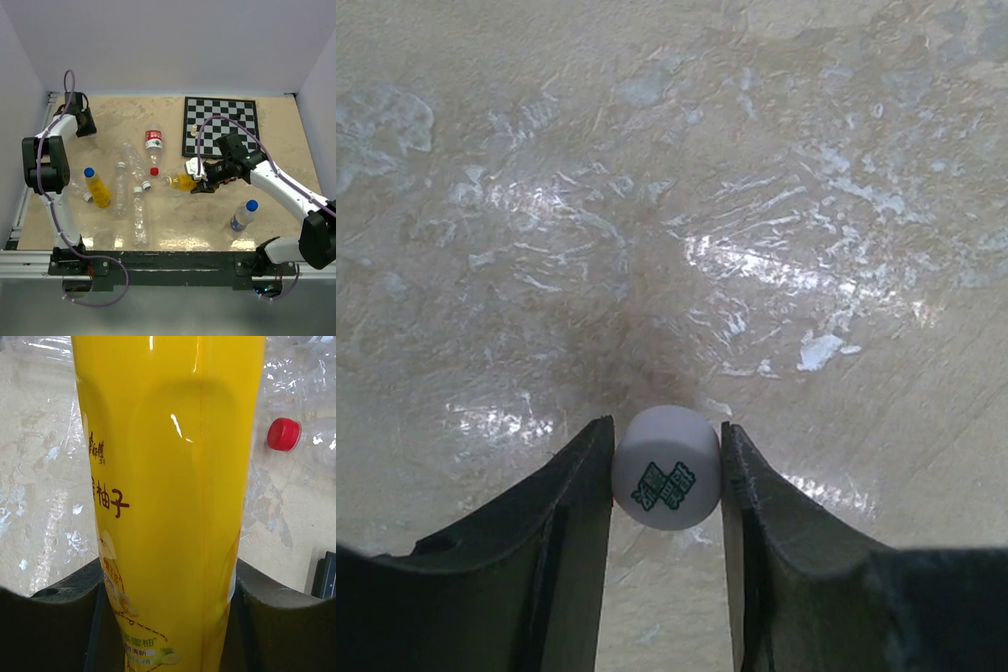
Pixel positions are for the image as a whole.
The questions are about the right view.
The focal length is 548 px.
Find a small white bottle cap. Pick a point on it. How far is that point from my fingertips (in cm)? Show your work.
Where the fingertips would meet: pixel (666, 431), depth ≈ 14.8 cm
Small white bottle cap: pixel (668, 467), depth ≈ 12.9 cm
Forward = object depth − fingertip depth = 12.9 − 14.8 = -1.9 cm
Right of the fingertips ≈ 0.2 cm
Down from the fingertips ≈ 0.6 cm
Straight-line distance = √(forward² + right² + down²) = √((-1.9)² + 0.2² + 0.6²) = 2.0 cm
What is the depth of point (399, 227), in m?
0.156
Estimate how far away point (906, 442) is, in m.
0.191
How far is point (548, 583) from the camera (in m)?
0.074
